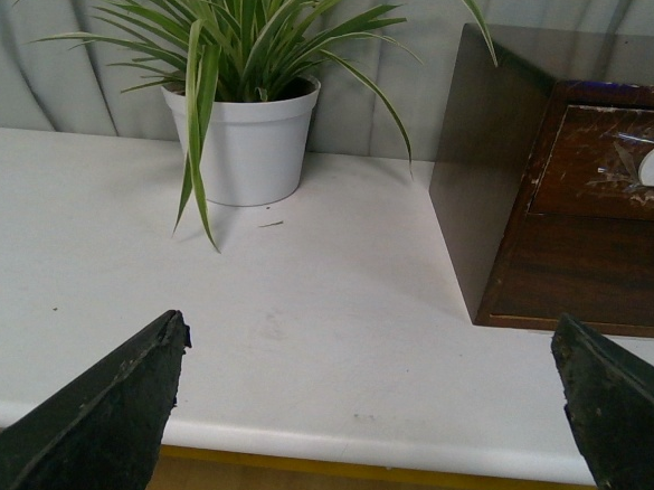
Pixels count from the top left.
### what is distance of pixel [515, 326] to the camera
Reply in plain English.
The depth is 39.2 centimetres.

### Next, the distance between pixel [68, 17] and pixel [398, 12]. Reply in plain English.
Close to 45.4 centimetres.

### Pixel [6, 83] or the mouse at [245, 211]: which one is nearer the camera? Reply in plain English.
I don't see the mouse anywhere in the frame.

### Estimate the distance that separates the potted plant at [247, 126] and pixel [366, 305]. Reply in plain English.
Just about 23.1 centimetres.

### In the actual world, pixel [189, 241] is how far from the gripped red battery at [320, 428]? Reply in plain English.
I can't find the gripped red battery in this picture.

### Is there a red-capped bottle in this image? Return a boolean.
false

